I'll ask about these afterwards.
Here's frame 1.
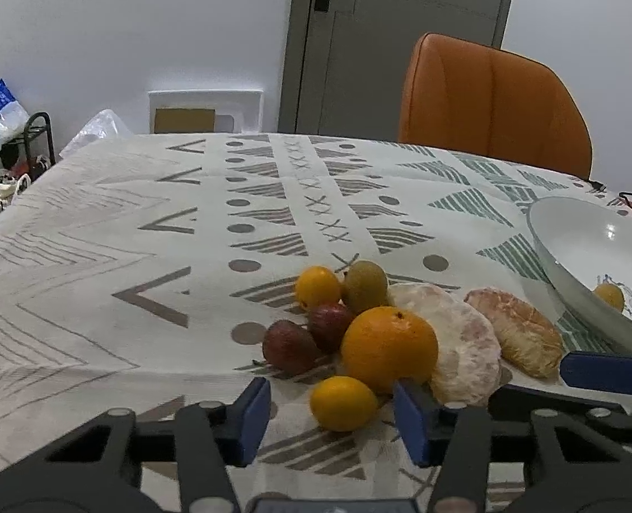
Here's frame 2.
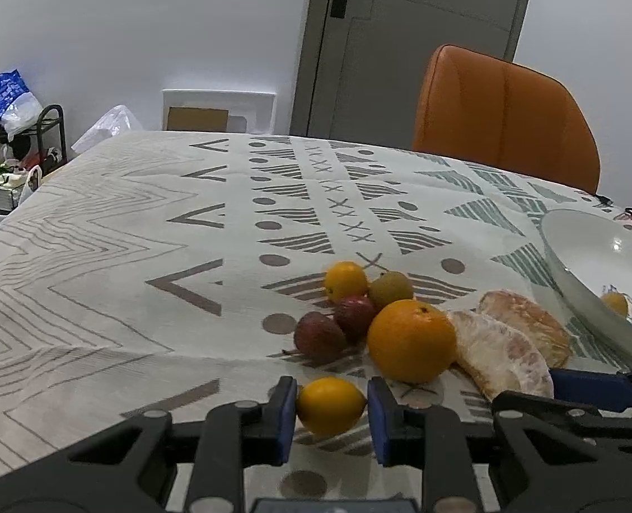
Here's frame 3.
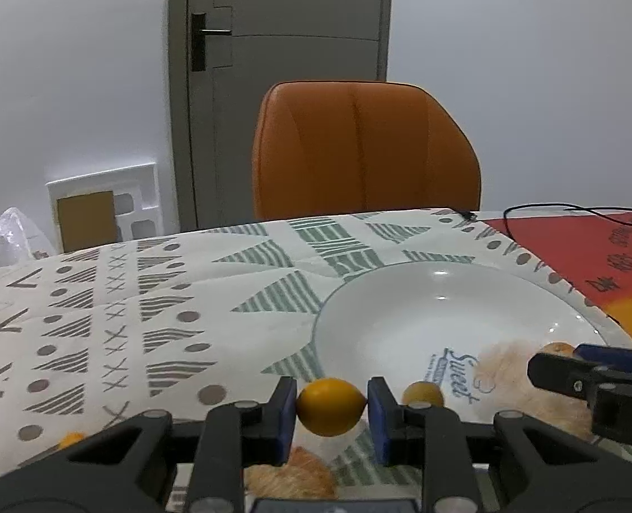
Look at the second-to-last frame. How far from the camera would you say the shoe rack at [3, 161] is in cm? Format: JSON {"answer_cm": 133.6}
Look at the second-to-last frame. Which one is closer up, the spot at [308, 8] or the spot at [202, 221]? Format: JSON {"answer": "spot at [202, 221]"}
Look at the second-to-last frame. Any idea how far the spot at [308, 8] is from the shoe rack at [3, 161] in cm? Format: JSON {"answer_cm": 136.6}
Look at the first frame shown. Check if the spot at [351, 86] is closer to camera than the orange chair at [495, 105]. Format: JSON {"answer": false}
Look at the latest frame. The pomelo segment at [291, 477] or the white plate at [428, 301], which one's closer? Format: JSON {"answer": "pomelo segment"}
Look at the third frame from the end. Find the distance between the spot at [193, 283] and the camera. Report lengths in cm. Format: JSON {"answer_cm": 22.2}
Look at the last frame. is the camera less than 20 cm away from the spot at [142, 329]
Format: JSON {"answer": false}
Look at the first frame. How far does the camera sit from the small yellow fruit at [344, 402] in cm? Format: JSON {"answer_cm": 15.5}
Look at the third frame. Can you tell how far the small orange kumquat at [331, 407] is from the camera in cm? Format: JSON {"answer_cm": 13.5}
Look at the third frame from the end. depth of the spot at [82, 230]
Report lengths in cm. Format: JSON {"answer_cm": 26.4}
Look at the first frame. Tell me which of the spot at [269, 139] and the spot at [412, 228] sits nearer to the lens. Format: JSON {"answer": "spot at [412, 228]"}
